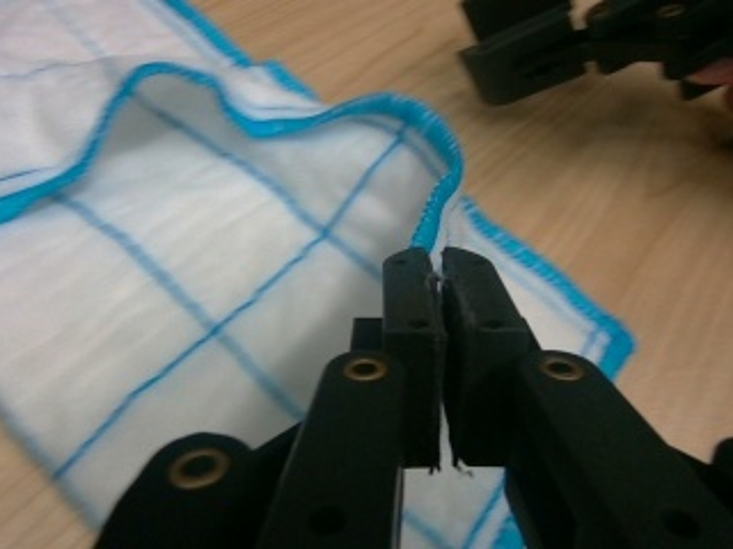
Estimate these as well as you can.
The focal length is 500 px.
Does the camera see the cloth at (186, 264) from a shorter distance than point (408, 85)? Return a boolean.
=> true
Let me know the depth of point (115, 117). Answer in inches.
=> around 6.4 in
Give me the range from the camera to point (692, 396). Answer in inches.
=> around 5.7 in
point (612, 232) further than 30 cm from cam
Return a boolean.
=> false
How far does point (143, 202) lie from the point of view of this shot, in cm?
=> around 15.9 cm
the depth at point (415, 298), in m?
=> around 0.083 m
